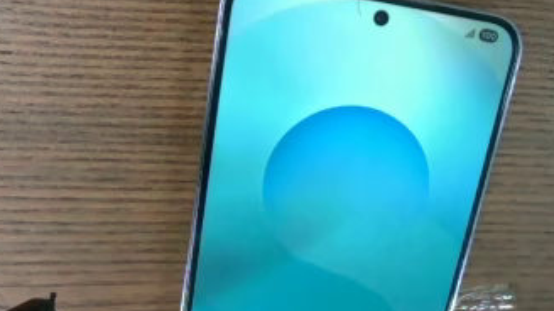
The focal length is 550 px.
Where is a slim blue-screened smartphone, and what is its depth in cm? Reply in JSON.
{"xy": [363, 76], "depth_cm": 12.7}
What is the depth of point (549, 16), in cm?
14.1
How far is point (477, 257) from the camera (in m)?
0.156
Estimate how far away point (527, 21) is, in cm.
14.0
